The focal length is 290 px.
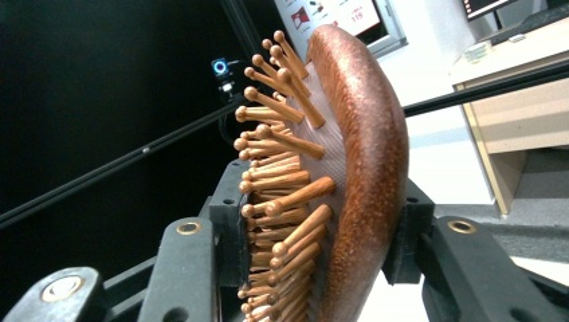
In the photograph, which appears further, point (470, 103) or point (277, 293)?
point (470, 103)

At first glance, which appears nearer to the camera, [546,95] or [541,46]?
[541,46]

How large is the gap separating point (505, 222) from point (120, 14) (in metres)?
1.87

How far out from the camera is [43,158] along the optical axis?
3.309 ft

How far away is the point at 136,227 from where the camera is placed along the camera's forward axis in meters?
1.18

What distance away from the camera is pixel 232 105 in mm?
1455

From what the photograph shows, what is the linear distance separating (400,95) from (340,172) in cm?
140.9

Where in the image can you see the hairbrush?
(349, 175)

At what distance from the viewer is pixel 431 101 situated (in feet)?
3.32

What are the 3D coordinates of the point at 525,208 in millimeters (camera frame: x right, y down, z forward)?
(1090, 217, 1305)

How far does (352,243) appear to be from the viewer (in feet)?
0.23

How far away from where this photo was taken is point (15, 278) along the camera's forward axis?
3.123ft

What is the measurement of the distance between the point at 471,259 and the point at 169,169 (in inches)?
51.98

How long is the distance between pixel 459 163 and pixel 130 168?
1.44 metres

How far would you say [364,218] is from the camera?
6.7 cm

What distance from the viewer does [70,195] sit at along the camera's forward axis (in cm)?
103.7

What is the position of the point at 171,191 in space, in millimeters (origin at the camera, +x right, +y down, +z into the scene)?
(-491, 133, 1268)

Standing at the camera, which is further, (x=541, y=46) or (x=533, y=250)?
(x=533, y=250)
